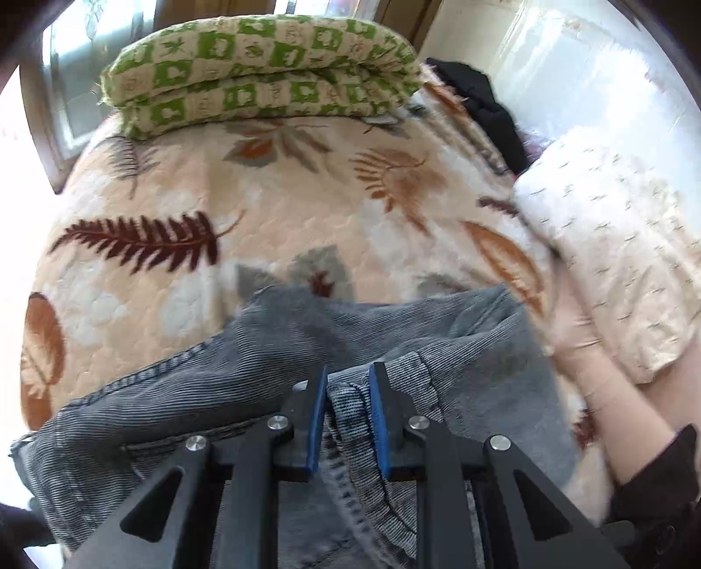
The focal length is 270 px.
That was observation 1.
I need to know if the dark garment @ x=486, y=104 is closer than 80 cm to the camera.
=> yes
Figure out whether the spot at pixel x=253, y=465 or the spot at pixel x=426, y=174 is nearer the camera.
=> the spot at pixel x=253, y=465
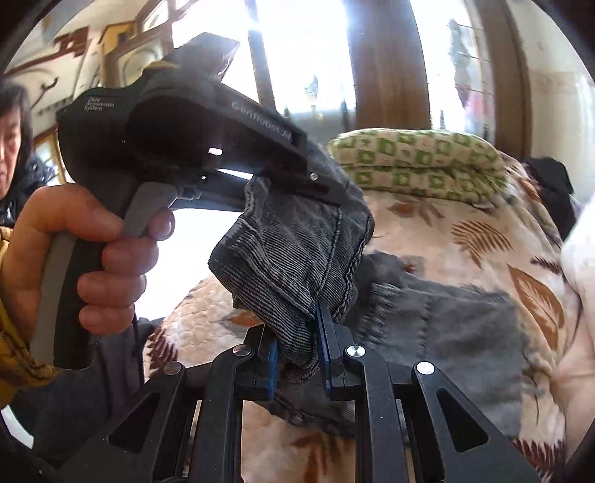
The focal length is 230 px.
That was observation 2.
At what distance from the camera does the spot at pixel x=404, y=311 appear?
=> 22.7 cm
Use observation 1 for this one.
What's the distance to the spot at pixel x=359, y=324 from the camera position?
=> 18.0 cm
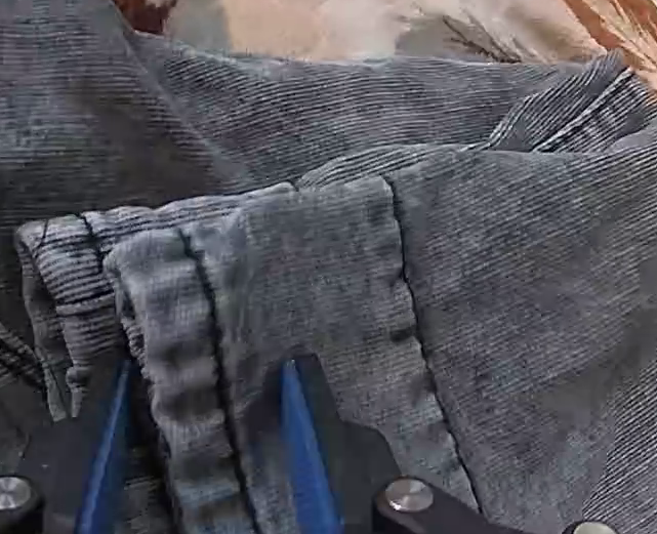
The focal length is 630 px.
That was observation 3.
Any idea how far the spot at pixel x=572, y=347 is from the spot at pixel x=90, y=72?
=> 12.8 cm
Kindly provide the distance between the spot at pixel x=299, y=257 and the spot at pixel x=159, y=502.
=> 5.2 cm
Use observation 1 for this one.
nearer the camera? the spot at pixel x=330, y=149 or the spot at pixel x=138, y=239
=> the spot at pixel x=138, y=239
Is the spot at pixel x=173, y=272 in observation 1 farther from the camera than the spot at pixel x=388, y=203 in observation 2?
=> no
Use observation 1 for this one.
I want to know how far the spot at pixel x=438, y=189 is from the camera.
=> 32.2 cm
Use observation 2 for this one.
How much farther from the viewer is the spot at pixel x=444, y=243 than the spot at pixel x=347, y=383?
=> 28.0 cm
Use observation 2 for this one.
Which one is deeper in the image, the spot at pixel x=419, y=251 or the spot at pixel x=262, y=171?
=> the spot at pixel x=419, y=251
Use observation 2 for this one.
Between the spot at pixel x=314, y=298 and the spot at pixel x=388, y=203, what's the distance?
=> 42.4 cm
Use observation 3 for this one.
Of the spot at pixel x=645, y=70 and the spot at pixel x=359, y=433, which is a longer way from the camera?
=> the spot at pixel x=645, y=70
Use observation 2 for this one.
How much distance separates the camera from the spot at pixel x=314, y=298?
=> 11.7 cm
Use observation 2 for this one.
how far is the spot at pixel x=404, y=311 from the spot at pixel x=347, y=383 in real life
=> 19.4 cm
